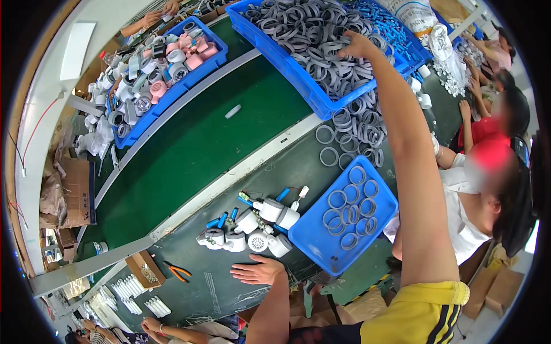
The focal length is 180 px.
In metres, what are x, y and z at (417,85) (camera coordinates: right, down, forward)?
(0.597, -0.377, 0.484)

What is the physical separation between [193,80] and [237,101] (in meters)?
0.196

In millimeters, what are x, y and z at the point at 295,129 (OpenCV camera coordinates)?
(64, -141, 535)

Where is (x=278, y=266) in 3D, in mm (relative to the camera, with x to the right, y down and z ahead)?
(11, 286, 498)

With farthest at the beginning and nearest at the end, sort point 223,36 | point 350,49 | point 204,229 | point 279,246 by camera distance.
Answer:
point 223,36
point 204,229
point 279,246
point 350,49

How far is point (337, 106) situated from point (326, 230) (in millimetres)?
358

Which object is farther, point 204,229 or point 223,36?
point 223,36

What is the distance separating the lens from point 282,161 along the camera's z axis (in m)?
0.534

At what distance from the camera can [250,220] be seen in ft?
1.575

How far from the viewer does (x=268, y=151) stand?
53.6 centimetres

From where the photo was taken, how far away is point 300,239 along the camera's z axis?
0.485 meters

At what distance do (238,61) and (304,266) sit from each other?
75.8 cm

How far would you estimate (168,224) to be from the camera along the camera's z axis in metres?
0.537

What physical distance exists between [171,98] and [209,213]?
17.13 inches

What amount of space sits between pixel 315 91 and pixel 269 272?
0.548 metres

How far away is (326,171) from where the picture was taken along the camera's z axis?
53.3 cm

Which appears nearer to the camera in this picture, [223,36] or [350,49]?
[350,49]

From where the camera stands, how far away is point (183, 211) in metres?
0.539

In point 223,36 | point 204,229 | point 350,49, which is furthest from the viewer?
point 223,36

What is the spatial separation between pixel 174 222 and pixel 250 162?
13.64 inches

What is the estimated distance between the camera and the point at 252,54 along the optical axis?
0.539 m

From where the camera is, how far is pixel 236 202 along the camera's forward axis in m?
0.537
